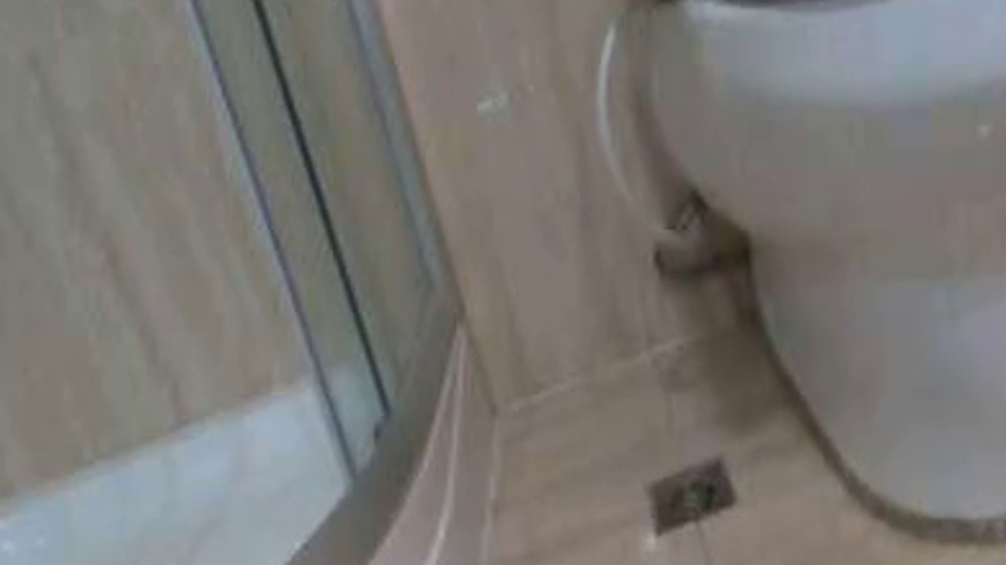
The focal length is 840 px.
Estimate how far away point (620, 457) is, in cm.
115.5
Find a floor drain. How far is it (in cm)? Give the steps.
Position in the image: (684, 494)
Edges: (650, 510), (730, 479)
Size in the image = √((730 − 650)² + (510 − 479)²) = 86 px
Real size ≈ 10.2 cm
Distance from the camera = focal length × real size / size in the image = 840 × 10.2 / 86 = 99.6 cm
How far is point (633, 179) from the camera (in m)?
1.275
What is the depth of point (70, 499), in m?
1.294
